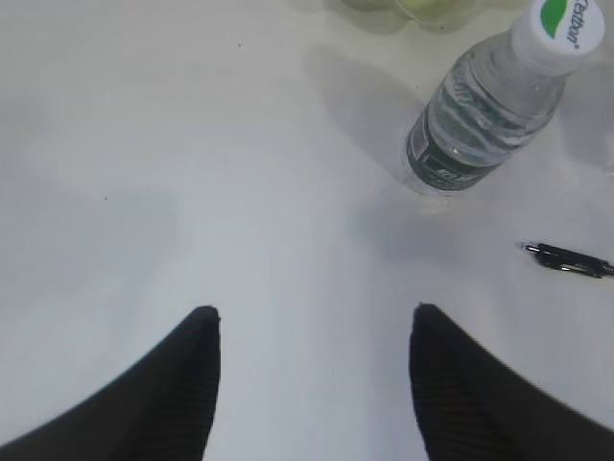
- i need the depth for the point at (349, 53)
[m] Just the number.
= 0.382
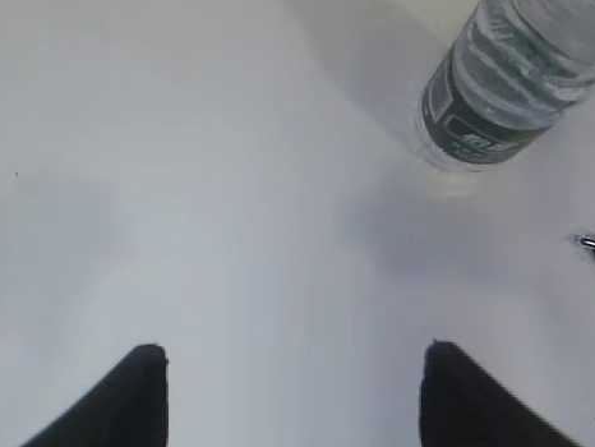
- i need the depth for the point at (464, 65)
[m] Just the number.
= 0.268
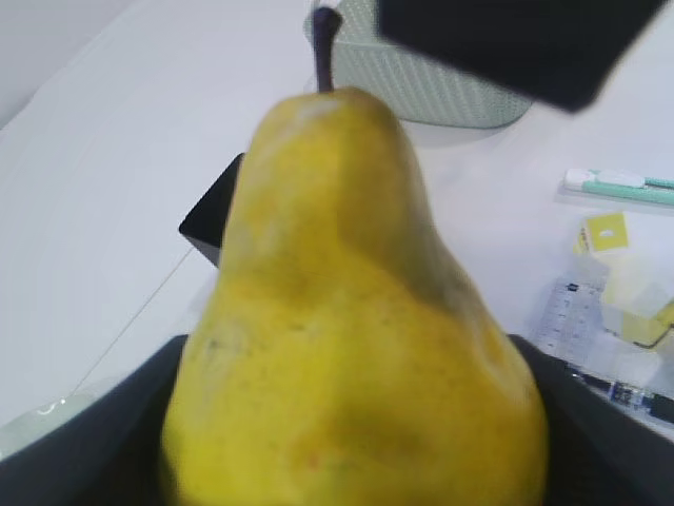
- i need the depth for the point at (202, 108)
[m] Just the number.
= 0.633
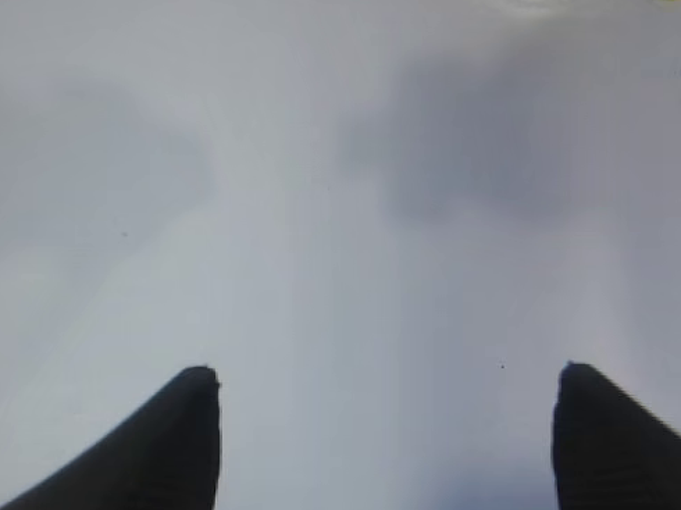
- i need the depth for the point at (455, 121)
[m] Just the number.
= 0.273
